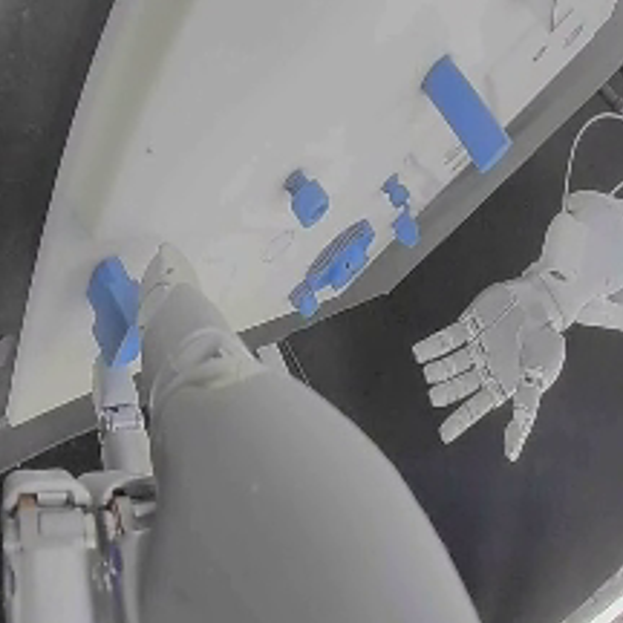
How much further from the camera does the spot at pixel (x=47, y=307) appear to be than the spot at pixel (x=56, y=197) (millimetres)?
22 mm.
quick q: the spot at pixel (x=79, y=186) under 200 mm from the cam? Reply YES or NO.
YES.
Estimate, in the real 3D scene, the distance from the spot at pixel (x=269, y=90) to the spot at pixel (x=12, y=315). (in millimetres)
106 mm.
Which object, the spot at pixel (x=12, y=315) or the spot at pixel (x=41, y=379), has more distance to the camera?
The spot at pixel (x=41, y=379).
